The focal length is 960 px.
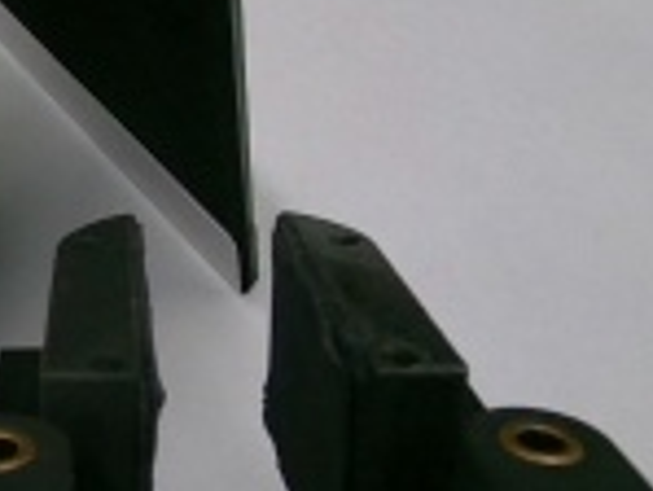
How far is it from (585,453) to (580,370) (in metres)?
0.172

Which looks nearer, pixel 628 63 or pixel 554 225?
pixel 554 225

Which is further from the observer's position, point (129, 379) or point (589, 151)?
point (589, 151)

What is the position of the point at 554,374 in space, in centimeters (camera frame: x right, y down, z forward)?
(5.2, 3.0, 24.0)

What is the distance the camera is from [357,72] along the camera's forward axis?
28.3 centimetres

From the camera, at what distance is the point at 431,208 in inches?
10.25

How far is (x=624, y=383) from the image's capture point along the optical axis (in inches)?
9.58

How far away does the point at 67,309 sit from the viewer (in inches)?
3.26

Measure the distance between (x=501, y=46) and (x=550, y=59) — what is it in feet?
0.048

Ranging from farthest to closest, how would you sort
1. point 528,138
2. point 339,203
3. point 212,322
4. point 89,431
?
point 528,138
point 339,203
point 212,322
point 89,431

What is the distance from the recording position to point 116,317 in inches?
3.22

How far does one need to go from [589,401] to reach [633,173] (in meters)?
0.076

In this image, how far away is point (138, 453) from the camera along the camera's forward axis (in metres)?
0.074

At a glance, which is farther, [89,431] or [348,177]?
[348,177]

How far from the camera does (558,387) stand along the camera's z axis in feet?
0.782

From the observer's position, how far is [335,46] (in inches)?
11.30

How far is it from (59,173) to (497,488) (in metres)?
0.190

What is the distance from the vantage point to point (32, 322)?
0.214 metres

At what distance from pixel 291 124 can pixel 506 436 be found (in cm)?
19.6

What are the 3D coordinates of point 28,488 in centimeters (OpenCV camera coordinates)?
(-2.1, 1.7, 6.4)

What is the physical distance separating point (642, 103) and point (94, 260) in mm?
241

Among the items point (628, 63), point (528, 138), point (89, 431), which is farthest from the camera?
point (628, 63)

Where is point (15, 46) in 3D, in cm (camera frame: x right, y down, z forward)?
(-8.8, -5.7, 25.8)
